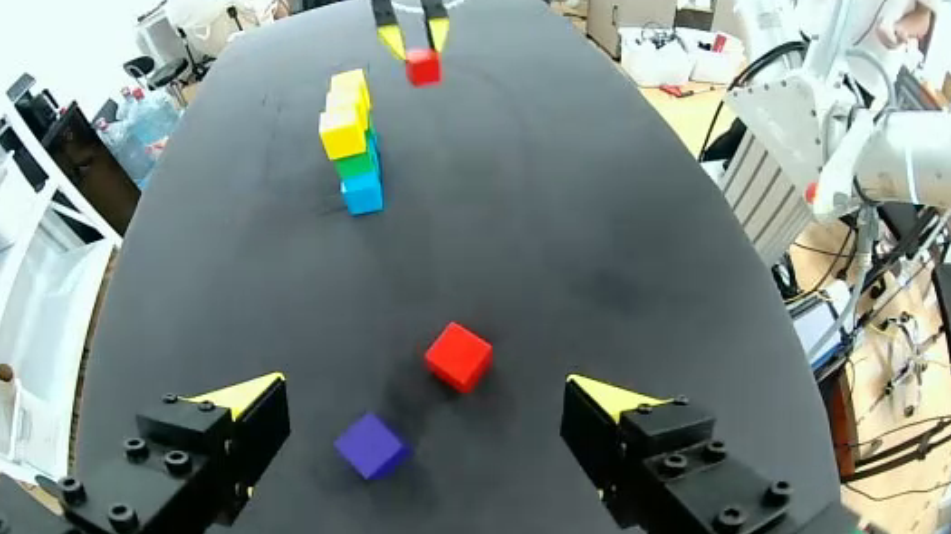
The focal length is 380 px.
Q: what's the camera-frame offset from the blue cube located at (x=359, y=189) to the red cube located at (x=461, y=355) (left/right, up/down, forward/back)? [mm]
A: 77mm to the right; 114mm down; 95mm back
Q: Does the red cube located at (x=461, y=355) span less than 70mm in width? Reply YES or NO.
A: YES
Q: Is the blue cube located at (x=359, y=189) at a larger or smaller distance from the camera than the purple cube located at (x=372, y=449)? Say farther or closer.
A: Farther
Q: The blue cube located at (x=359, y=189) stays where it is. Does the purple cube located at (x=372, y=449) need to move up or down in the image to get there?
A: Up
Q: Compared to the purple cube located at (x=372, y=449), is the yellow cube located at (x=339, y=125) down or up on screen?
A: Up
